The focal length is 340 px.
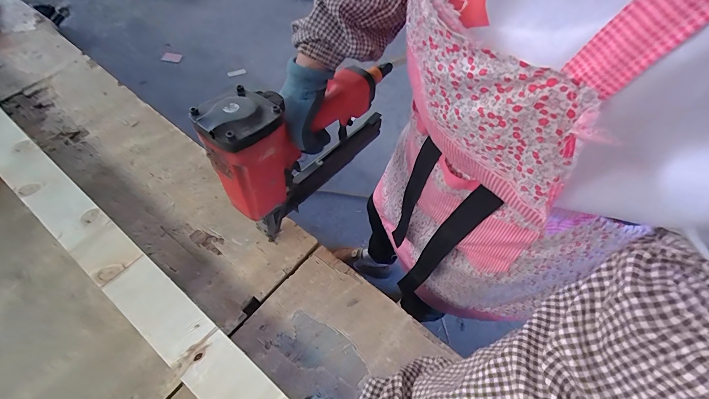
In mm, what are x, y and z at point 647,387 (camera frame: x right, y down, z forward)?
(132, 84, 153)

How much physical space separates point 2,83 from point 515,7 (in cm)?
90.1

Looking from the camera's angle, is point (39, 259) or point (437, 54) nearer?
point (437, 54)

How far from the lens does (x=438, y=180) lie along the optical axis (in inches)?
15.56

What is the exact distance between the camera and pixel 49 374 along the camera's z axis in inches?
16.58

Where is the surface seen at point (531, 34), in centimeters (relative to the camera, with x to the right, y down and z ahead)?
(9.8, -9.1, 18.9)

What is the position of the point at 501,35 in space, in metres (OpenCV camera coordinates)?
(0.088, -0.097, 0.202)

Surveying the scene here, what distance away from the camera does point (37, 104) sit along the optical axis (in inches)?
25.33

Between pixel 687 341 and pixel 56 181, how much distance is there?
0.669m

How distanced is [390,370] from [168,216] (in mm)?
411

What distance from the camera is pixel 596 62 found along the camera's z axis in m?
0.150

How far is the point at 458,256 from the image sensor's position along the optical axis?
1.552ft

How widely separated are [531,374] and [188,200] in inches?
20.85

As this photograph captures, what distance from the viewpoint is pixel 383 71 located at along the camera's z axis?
54.4 cm

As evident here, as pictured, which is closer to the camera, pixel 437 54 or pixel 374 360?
pixel 437 54

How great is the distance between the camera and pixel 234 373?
1.269 ft

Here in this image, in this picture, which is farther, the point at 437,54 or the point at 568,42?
the point at 437,54

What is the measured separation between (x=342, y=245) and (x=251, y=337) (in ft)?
2.479

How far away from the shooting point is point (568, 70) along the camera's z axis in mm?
160

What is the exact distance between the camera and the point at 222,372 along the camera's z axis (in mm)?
387

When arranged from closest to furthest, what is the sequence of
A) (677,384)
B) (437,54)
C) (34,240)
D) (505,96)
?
(677,384) → (505,96) → (437,54) → (34,240)

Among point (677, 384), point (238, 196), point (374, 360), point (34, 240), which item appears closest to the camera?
point (677, 384)

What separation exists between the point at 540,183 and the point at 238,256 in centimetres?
43.6
